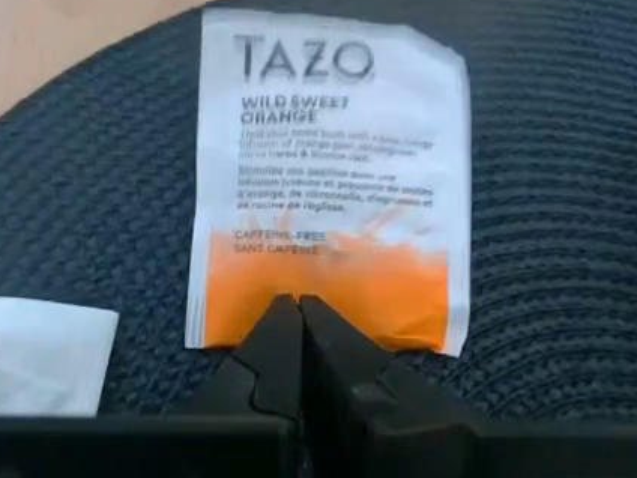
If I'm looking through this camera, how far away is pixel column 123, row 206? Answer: Approximately 11.7cm
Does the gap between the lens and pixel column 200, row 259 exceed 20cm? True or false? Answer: False
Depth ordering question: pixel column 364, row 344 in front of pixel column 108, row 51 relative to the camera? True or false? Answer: True
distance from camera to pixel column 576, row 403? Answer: Approximately 11.9cm
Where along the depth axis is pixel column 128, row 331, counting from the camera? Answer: Approximately 10.5cm
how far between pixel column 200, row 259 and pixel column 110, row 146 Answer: Approximately 4.1cm
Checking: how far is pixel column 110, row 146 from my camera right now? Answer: Approximately 12.3cm
